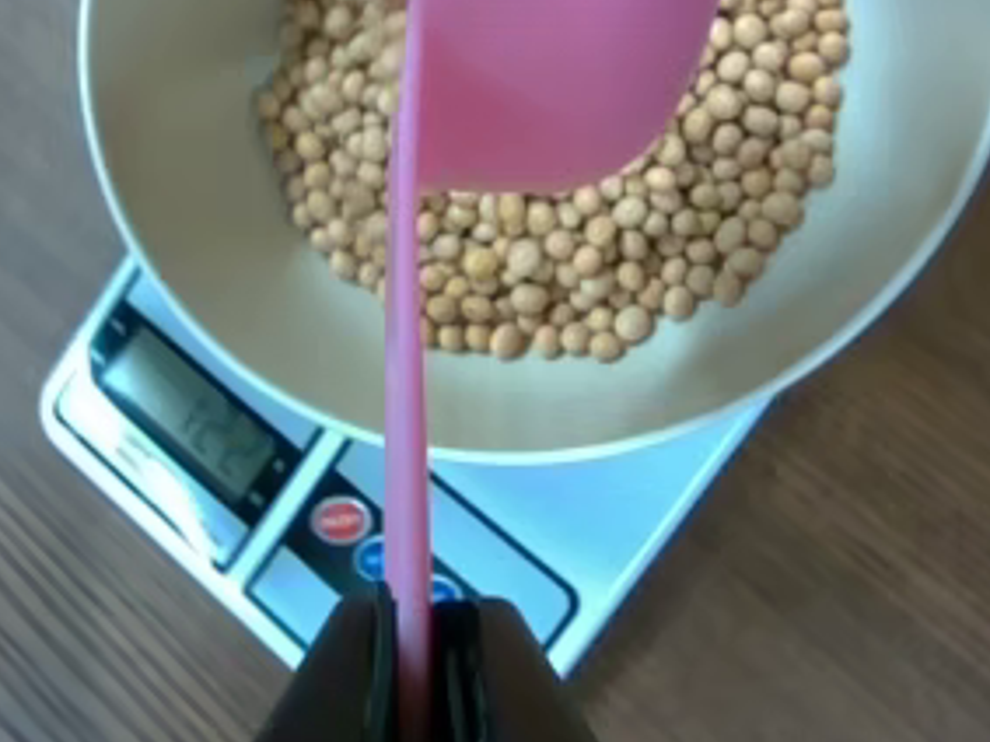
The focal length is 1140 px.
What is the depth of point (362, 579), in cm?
27.1
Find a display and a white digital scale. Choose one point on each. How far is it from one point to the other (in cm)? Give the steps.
Display: at (148, 376), depth ≈ 29.6 cm
White digital scale: at (250, 488), depth ≈ 28.4 cm
Offset in the image plane ≈ 3.9 cm
Depth offset = 29.6 − 28.4 = 1.2 cm
Distance = √(offset in the image plane² + depth offset²) = √(3.9² + 1.2²) = 4.1 cm
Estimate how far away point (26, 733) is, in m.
0.305
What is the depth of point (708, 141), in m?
0.240
